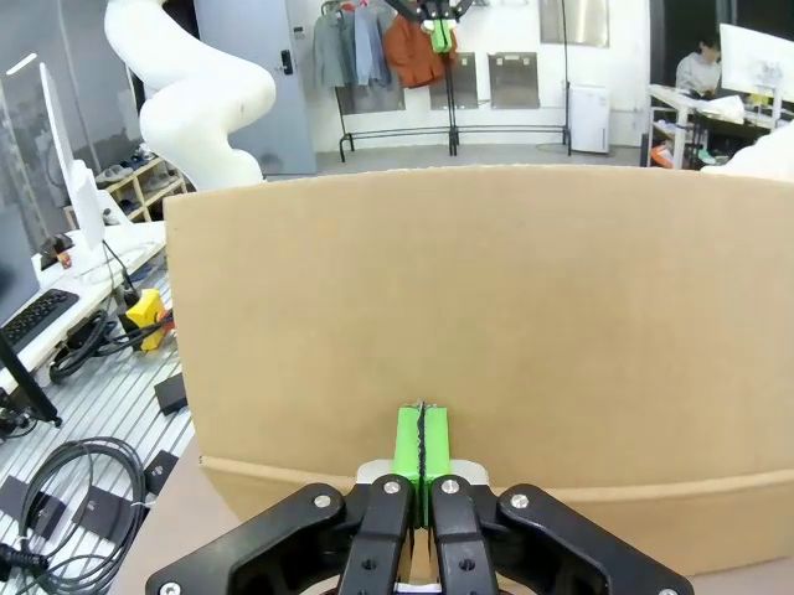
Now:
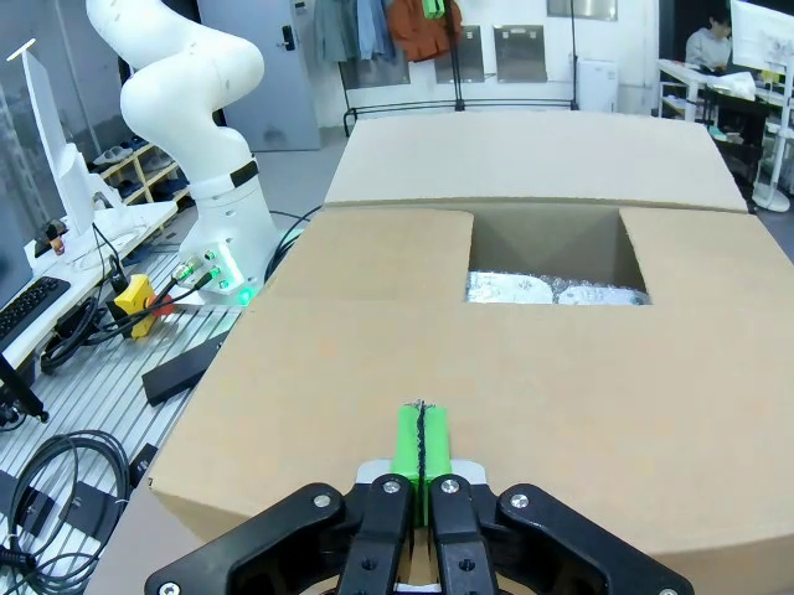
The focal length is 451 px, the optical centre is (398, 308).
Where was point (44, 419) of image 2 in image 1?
[57, 425]
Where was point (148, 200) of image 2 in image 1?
[146, 219]
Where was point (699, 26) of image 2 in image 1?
[689, 51]
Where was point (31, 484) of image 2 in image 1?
[42, 488]
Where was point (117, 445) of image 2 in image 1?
[131, 451]
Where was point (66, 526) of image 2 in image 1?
[79, 529]
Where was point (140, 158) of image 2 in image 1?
[140, 177]
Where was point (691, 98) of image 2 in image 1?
[681, 123]
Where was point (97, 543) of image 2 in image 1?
[111, 545]
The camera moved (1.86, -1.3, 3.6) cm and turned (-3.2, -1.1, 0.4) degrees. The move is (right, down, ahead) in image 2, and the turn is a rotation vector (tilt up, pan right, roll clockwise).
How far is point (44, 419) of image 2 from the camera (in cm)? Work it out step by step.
Same point in image 1: (57, 425)
Lens distortion: too large to triangulate
Depth ~ 43.8 cm
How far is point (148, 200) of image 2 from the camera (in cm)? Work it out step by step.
Same point in image 1: (146, 219)
Lens distortion: too large to triangulate
Depth ~ 272.7 cm
